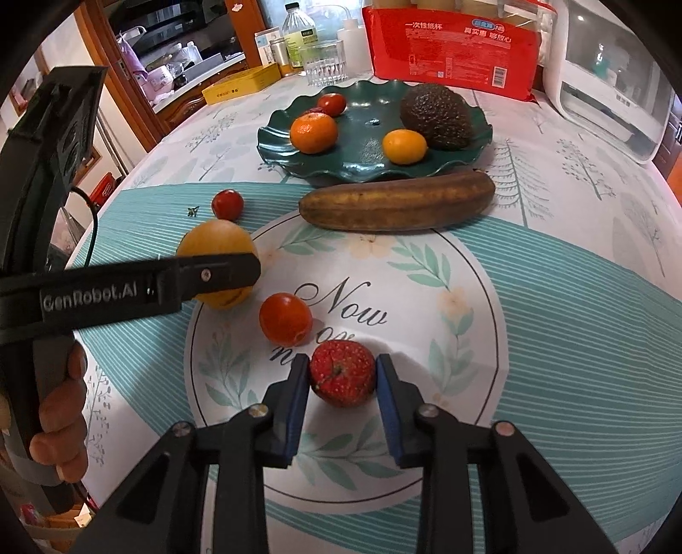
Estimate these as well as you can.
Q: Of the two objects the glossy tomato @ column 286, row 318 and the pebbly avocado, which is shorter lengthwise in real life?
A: glossy tomato
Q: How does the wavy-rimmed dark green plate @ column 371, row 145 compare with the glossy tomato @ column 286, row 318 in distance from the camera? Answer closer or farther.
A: farther
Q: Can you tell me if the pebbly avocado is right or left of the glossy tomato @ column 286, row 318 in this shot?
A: right
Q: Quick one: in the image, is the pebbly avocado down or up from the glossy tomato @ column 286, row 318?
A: up
